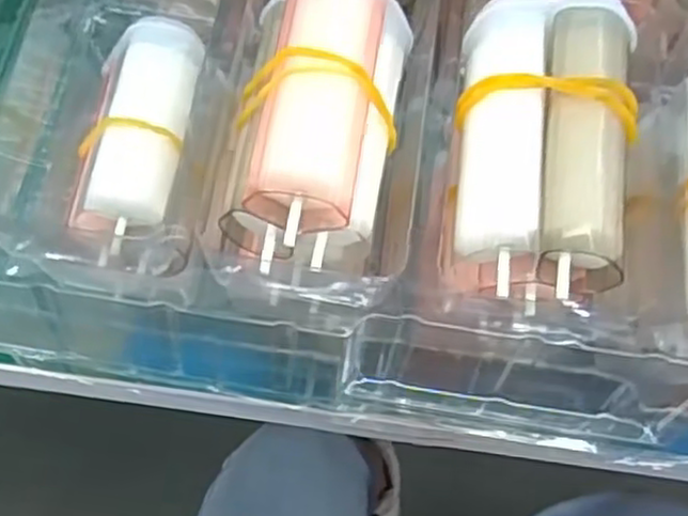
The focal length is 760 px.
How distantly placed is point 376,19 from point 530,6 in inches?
1.38

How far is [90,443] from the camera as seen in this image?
93.2cm

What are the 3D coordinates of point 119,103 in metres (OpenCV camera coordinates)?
(-0.062, -0.042, 0.212)

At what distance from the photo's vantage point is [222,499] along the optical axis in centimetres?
47.1

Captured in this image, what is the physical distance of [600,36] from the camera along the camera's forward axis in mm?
179

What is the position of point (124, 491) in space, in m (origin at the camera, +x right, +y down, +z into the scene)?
(-0.279, 0.297, 0.927)

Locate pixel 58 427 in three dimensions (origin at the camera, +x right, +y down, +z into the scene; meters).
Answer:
(-0.362, 0.215, 0.928)

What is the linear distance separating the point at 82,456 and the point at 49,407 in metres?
0.075

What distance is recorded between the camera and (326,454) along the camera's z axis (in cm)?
52.7

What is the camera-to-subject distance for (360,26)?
0.184 meters

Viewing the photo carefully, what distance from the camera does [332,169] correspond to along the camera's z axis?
6.74 inches

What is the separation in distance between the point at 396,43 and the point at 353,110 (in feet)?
0.107

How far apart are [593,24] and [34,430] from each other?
90.5 cm

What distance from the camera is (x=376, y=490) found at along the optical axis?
830 millimetres

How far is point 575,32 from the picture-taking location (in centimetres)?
18.0

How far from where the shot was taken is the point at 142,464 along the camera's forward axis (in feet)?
3.072

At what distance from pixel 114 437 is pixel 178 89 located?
80.4 centimetres
